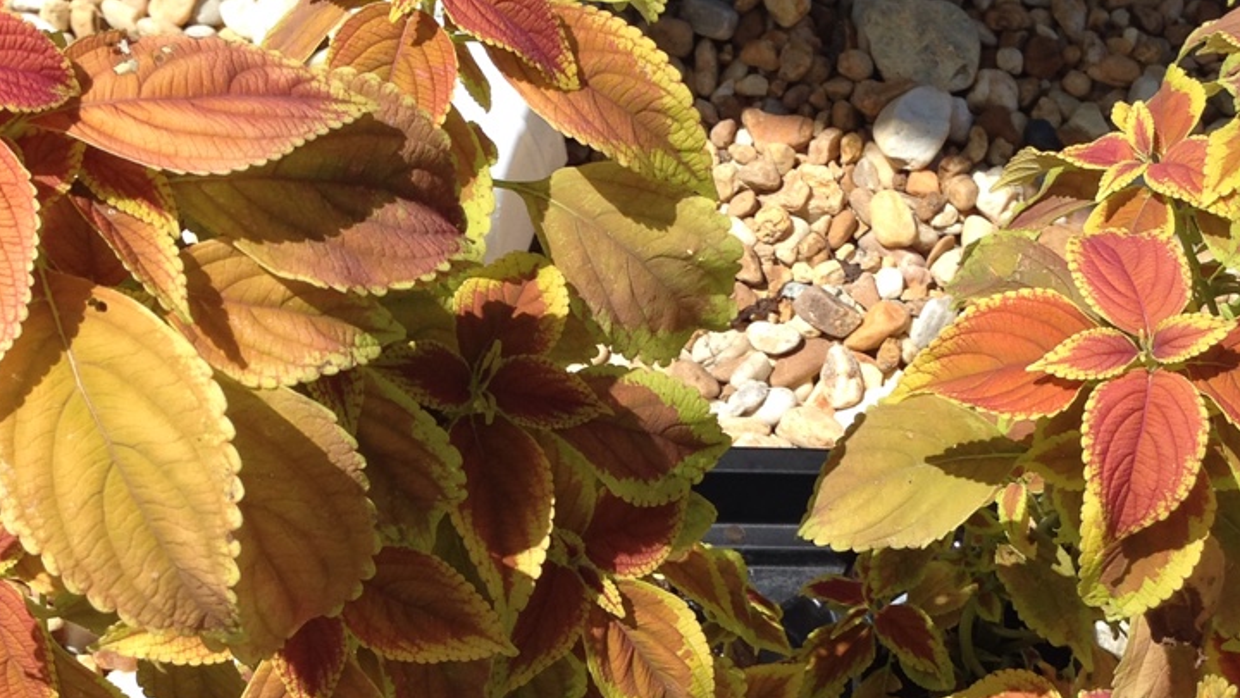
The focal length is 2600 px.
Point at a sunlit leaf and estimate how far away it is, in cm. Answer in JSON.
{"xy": [116, 459], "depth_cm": 67.0}
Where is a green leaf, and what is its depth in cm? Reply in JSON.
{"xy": [638, 255], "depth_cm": 80.7}
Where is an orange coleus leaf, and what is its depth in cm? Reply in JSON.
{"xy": [197, 104], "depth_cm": 66.9}
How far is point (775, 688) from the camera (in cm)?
99.0
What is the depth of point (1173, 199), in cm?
89.1
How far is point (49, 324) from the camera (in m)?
0.681
